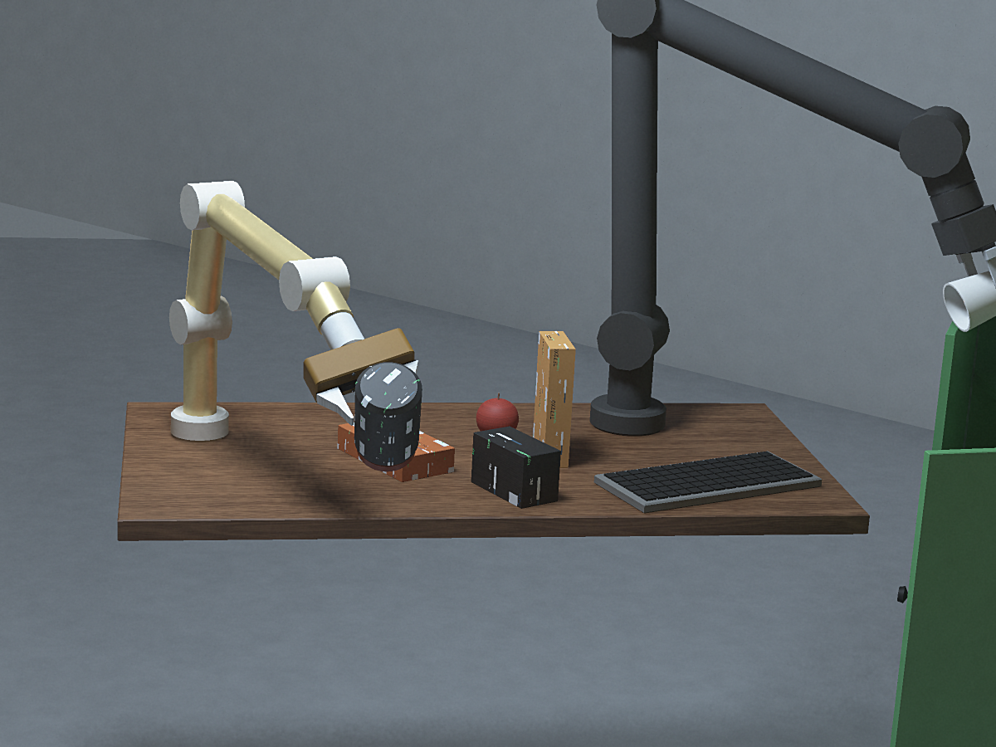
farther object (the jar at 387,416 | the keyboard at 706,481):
the keyboard
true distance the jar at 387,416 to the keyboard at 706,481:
0.6 metres
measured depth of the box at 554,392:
2.8 metres
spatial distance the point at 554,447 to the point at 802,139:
2.9 metres
